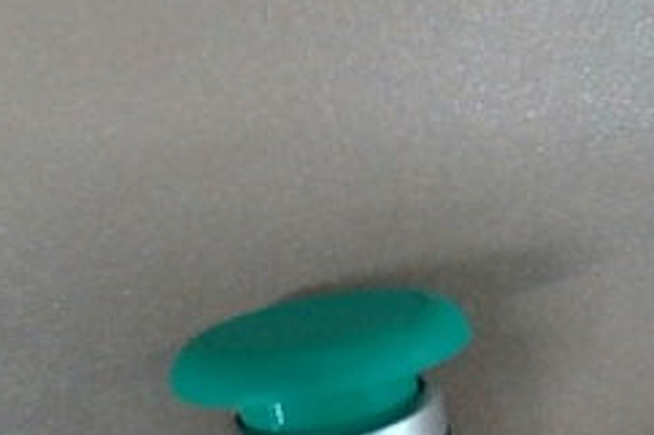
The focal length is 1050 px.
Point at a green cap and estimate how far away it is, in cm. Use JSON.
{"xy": [317, 368], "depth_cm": 13.4}
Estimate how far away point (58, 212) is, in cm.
15.3
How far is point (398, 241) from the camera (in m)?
0.155
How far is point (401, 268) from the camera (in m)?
0.156
